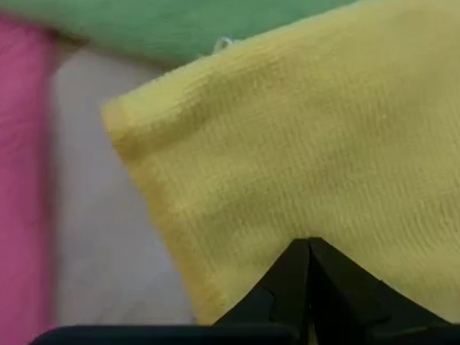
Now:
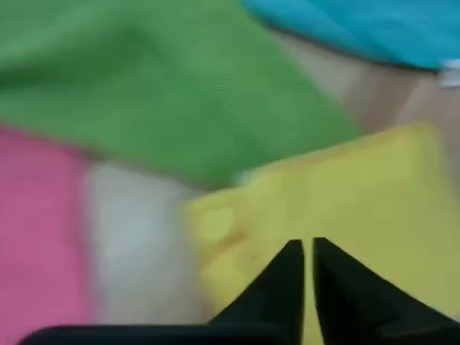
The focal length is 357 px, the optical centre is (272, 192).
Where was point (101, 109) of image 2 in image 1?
out of view
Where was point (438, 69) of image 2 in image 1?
out of view
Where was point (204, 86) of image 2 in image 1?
out of view
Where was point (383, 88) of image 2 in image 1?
out of view
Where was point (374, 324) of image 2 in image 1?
on the gripper
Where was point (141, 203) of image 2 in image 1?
hidden
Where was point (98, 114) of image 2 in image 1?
out of view
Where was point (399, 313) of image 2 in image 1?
on the gripper
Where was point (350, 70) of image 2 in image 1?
out of view
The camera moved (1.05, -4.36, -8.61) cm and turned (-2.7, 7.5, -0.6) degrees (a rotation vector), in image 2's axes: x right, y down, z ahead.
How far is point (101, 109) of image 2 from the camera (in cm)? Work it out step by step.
In image 1: out of view, so can't triangulate
Depth ≈ 19.0 cm
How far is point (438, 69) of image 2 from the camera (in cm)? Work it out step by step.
In image 1: out of view, so can't triangulate
Depth ≈ 25.4 cm
